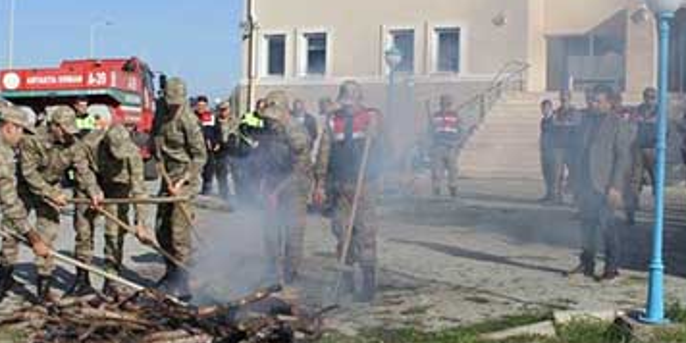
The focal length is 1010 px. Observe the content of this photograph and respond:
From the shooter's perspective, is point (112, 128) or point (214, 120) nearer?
point (112, 128)

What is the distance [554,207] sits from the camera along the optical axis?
600 inches

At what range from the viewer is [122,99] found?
21625mm

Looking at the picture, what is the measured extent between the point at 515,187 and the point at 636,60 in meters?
8.06

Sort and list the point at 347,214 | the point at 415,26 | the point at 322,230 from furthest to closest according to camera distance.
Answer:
1. the point at 415,26
2. the point at 322,230
3. the point at 347,214

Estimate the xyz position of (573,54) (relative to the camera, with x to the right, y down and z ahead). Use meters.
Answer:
(6.45, -3.27, 28.07)

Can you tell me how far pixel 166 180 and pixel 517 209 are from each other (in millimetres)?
8200

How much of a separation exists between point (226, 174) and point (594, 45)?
50.2 feet

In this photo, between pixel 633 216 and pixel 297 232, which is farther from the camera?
pixel 633 216

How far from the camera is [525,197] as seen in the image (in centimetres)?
1719

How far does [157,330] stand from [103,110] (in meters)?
4.65

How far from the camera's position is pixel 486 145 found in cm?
2409

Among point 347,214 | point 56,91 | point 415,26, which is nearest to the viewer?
point 347,214

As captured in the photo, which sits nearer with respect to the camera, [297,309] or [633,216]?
[297,309]

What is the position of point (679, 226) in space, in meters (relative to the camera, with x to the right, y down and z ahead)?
(4.30, 0.70, 12.91)

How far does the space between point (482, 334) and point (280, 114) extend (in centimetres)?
268

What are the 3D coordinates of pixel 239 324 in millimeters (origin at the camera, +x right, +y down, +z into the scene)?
(-648, 961, 6368)

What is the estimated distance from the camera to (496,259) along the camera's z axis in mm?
10275

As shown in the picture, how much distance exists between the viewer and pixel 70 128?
312 inches

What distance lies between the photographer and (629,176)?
10.4 meters

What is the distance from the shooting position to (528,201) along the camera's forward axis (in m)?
16.5

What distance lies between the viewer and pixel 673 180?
61.4ft

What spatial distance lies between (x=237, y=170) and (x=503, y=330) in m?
4.76
